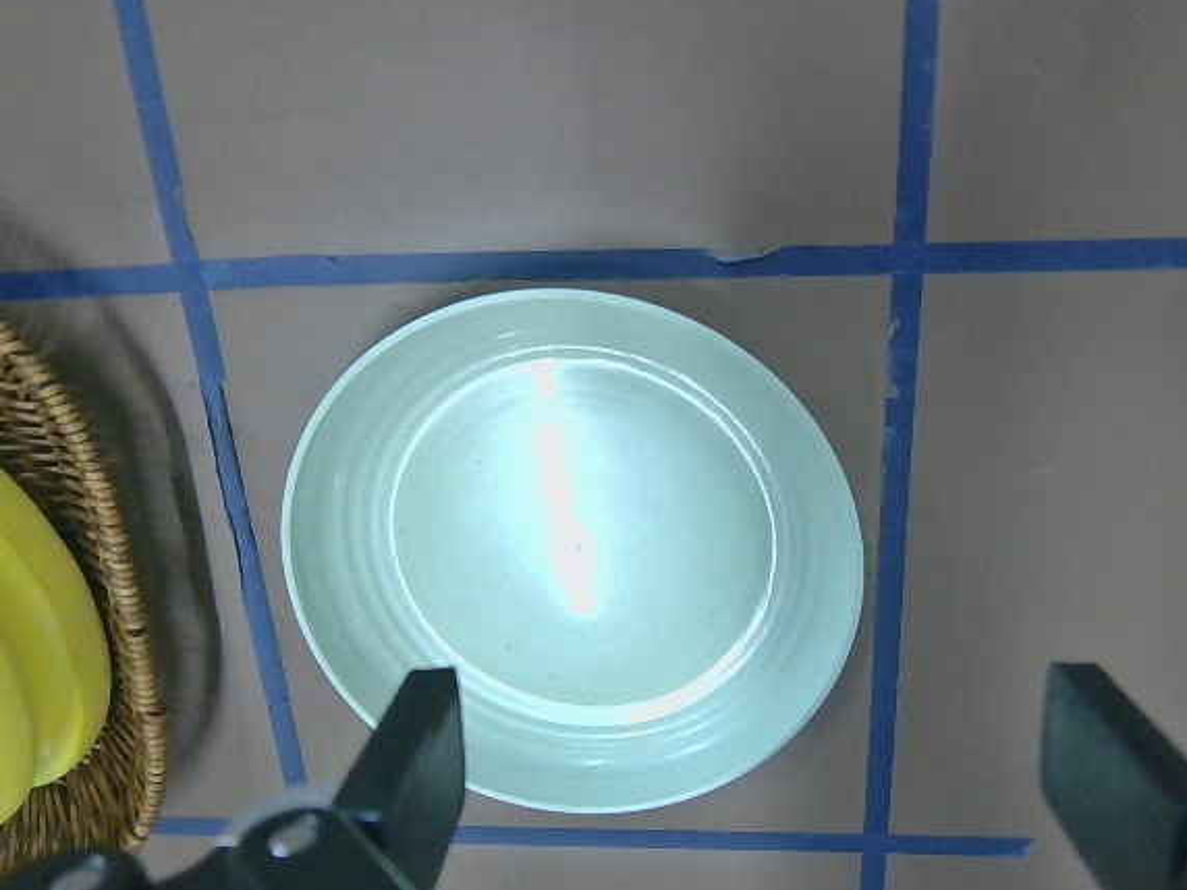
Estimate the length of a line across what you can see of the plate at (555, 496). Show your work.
Actual size ~ 19.6 cm
Edge pixels: (330, 391), (818, 703)
Size in pixels = sqrt((818 - 330)**2 + (703 - 391)**2) = 579 px
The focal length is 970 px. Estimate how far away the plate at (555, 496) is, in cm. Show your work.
Distance = focal length * actual size / size in pixels = 970 * 19.6 / 579 = 32.8 cm
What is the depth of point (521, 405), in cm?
32.7
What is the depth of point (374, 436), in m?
0.33
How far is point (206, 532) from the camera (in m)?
0.36
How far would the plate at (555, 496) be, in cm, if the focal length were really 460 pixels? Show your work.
Distance = focal length * actual size / size in pixels = 460 * 19.6 / 579 = 15.6 cm
